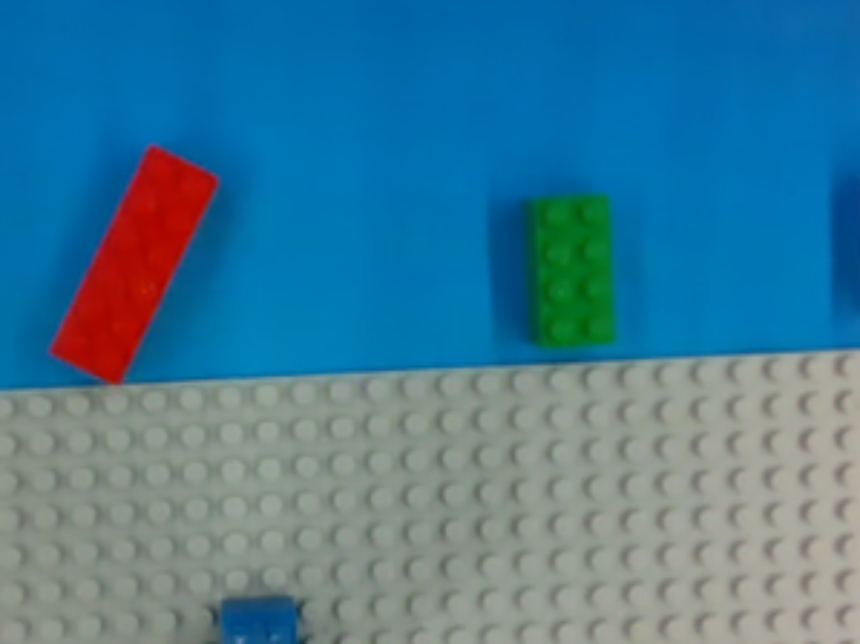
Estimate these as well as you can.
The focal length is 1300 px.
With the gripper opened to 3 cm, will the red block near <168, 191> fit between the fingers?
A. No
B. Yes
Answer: B. Yes
